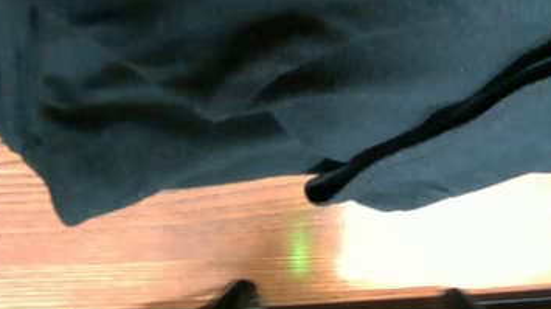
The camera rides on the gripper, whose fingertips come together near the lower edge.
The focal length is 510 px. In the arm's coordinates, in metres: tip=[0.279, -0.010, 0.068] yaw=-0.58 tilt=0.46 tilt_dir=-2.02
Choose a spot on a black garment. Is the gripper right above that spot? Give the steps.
Black garment: at (419, 24)
Going straight down, the gripper lands at: (334, 87)
Offset right in the picture ≈ 0.021 m
Offset up in the picture ≈ 0.013 m
Picture right, in the arm's axes = (cos(yaw), sin(yaw)) = (cos(-0.58), sin(-0.58)) = (0.836, -0.548)
Picture up, in the arm's axes = (-sin(yaw), cos(yaw)) = (0.548, 0.836)
Move = offset right * picture right + offset up * picture up = 0.021 * (0.836, -0.548) + 0.013 * (0.548, 0.836) = (0.025, -0.001) m
Target = tip + move = (0.279, -0.010) + (0.025, -0.001) = (0.304, -0.011) m
Length of the move = sqrt(0.025^2 + (-0.001)^2) = 0.025 m
Lined up (within 0.02 m)? 0.025 >= 0.02, so no
